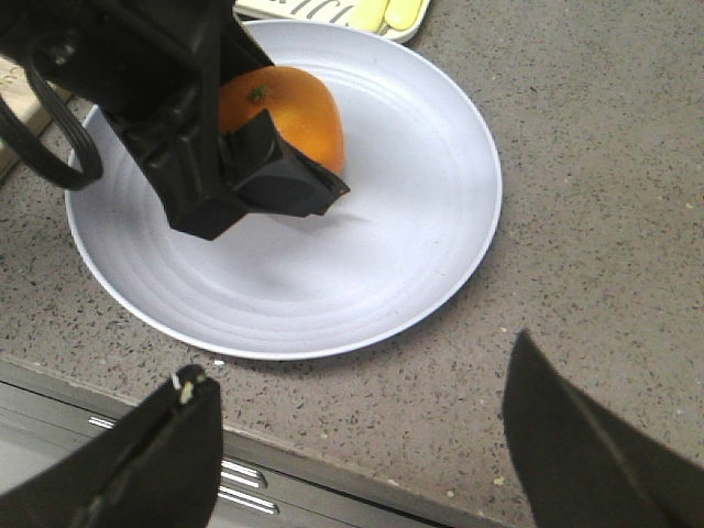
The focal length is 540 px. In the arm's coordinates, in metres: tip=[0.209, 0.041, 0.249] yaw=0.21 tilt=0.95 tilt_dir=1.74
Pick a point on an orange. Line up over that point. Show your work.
Orange: at (295, 110)
Going straight down, the gripper lands at: (344, 508)
Gap right in the image ≈ -0.026 m
Gap up in the image ≈ 0.167 m
Image right, in the arm's axes = (cos(yaw), sin(yaw)) = (cos(0.21), sin(0.21)) = (0.978, 0.208)
Image up, in the arm's axes = (-sin(yaw), cos(yaw)) = (-0.208, 0.978)
Move = gap right × image right + gap up × image up = -0.026 × (0.978, 0.208) + 0.167 × (-0.208, 0.978) = (-0.060, 0.158) m
New position = tip + move = (0.209, 0.041) + (-0.060, 0.158) = (0.149, 0.199) m
Distance to move = √((-0.060)² + 0.158²) = 0.169 m
Lined up before the move (within 0.02 m)? 0.169 ≥ 0.02, so no
